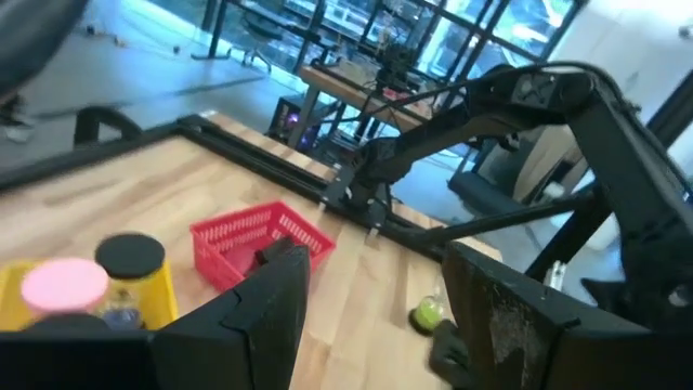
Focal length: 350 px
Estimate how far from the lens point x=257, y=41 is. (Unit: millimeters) 4694 millimeters from the camera.
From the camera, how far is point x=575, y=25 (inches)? Roughly 138.9 inches.
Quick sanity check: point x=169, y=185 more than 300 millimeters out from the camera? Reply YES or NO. YES
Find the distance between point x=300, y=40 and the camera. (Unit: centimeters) Roughly 446.6 centimeters.
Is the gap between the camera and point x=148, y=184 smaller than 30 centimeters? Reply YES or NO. NO
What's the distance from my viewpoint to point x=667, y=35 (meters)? The camera is 3.258 meters from point x=667, y=35.
